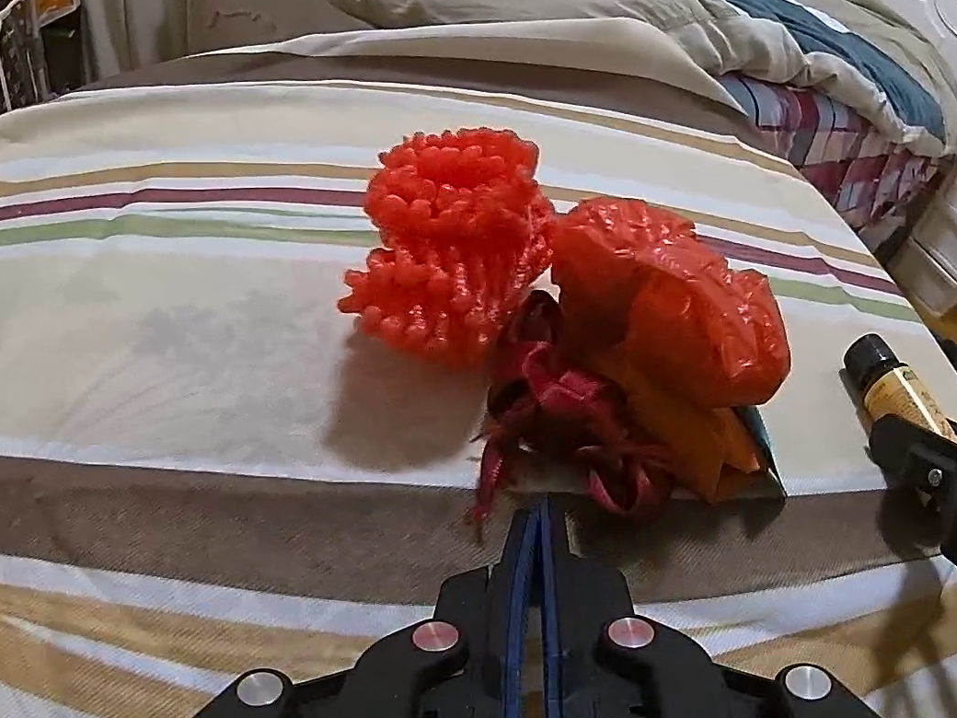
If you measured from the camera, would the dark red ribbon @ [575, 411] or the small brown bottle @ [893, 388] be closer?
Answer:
The dark red ribbon.
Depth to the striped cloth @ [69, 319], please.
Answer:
Around 13.5 cm.
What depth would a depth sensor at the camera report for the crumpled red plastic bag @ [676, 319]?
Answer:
Around 12.3 cm.
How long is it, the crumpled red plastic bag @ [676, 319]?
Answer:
Around 6.3 cm.
